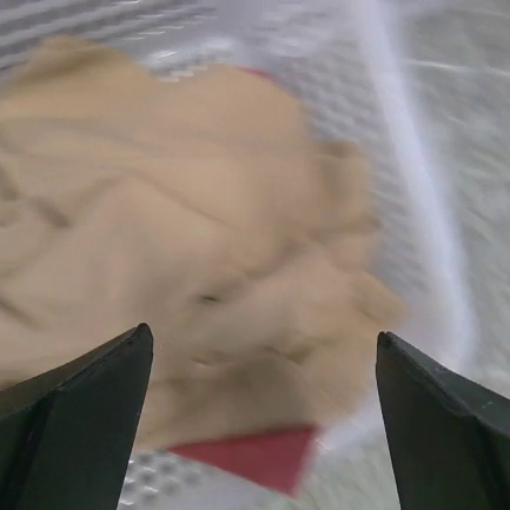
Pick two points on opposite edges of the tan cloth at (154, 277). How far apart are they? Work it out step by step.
Real size ~ 20.0 cm
Edge pixels: (154, 78), (154, 446)
Apparent size = 446 - 78 = 368 px
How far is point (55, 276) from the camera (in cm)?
20.1
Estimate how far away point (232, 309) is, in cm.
21.7
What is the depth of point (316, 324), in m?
0.232
